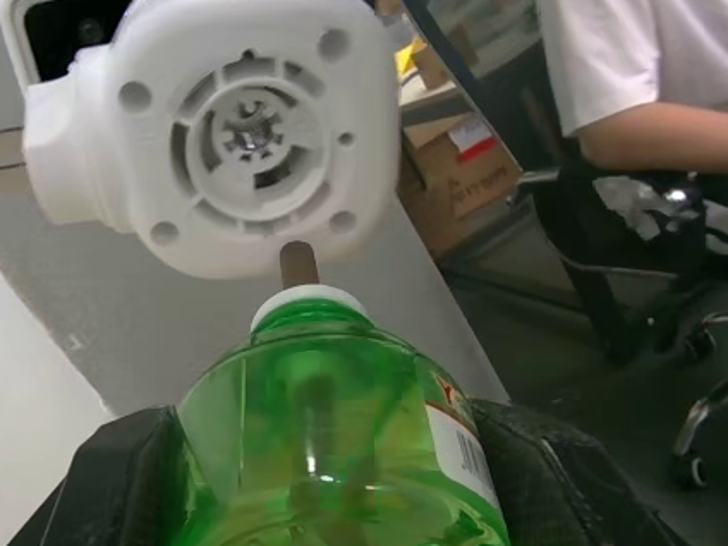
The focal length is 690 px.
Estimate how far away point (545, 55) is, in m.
0.840
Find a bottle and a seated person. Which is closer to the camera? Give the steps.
Bottle: pixel (333, 495), depth ≈ 7.2 cm
Seated person: pixel (677, 115), depth ≈ 78.3 cm
Compare the depths: 7.2 < 78.3
Closer to the camera: bottle
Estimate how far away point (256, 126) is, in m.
0.119
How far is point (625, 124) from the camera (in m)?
0.798
